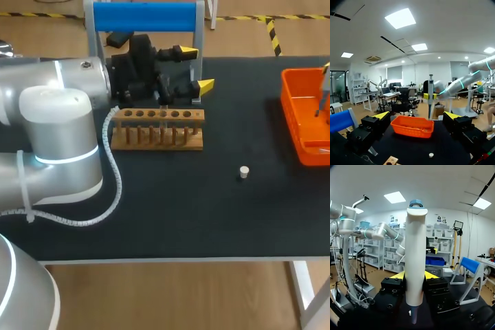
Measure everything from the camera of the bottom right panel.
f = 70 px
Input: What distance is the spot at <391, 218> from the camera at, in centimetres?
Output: 302 cm.
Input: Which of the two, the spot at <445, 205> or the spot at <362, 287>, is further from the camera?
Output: The spot at <445, 205>.
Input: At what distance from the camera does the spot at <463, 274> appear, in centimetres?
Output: 220 cm.
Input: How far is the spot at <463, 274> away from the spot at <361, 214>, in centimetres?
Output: 610 cm.
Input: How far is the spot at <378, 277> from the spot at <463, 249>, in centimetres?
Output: 309 cm.
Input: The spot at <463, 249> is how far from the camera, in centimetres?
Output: 225 cm.
